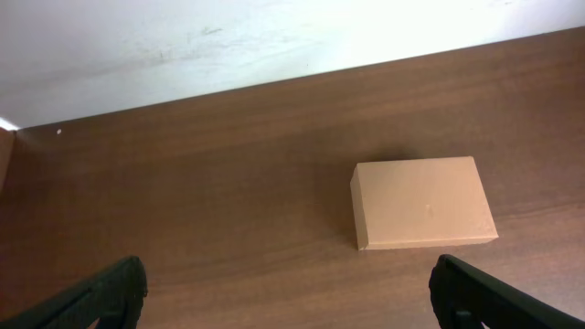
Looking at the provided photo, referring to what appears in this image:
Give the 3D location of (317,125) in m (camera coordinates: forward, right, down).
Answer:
(0.656, 0.052, -0.088)

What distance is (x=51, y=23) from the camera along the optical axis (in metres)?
0.483

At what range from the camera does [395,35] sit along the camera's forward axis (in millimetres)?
646

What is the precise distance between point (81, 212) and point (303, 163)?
18.28 inches

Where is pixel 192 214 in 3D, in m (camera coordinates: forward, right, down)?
(0.586, -0.201, 0.096)

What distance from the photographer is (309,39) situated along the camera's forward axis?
61.3 centimetres

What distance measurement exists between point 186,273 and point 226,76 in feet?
1.380

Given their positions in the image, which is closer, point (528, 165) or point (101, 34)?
point (101, 34)

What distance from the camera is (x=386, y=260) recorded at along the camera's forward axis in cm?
53.6

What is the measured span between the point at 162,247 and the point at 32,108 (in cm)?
43.9

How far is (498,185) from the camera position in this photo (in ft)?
1.909

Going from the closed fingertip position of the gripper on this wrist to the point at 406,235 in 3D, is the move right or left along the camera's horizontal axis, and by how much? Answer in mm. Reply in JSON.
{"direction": "right", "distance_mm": 171}

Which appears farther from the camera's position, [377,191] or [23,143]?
[23,143]

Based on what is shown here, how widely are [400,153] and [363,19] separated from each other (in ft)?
0.921

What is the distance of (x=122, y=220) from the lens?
0.587m

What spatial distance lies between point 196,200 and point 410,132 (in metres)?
0.472

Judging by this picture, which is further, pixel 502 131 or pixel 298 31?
pixel 502 131

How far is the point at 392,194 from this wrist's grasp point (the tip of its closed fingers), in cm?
41.6

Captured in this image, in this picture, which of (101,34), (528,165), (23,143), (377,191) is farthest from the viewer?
(23,143)

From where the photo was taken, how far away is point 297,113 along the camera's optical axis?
2.201 ft

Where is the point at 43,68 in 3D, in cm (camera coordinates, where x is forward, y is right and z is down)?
(55.9, -47.7, -18.4)

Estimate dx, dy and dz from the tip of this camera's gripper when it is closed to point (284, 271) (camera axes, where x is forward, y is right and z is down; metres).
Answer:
(0.439, -0.016, 0.158)

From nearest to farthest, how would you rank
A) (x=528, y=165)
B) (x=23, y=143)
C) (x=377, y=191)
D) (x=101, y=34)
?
1. (x=377, y=191)
2. (x=101, y=34)
3. (x=528, y=165)
4. (x=23, y=143)

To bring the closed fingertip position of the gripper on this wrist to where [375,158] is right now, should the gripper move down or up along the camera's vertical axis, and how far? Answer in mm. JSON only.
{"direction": "up", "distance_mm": 48}

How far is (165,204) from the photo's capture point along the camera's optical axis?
597 millimetres

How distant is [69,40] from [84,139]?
0.236 metres

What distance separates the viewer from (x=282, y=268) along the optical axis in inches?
21.14
